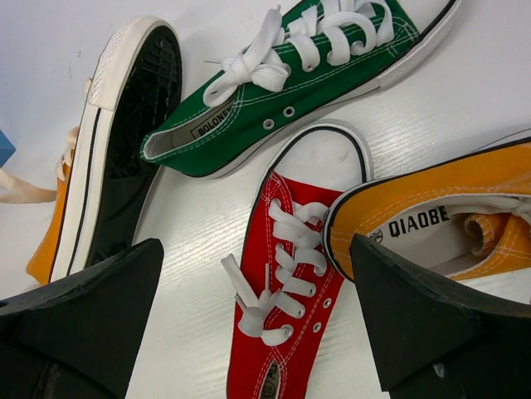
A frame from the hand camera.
Q: Suppose the orange shoe at pixel column 104, row 182 gets flicked horizontally so it leaves the picture as soon as possible. Does it go right or left?
A: Left
Q: If a scanner moves across this frame right to left, which of the orange shoe at pixel column 104, row 182 or the green sneaker gets scanned earlier?
A: The green sneaker
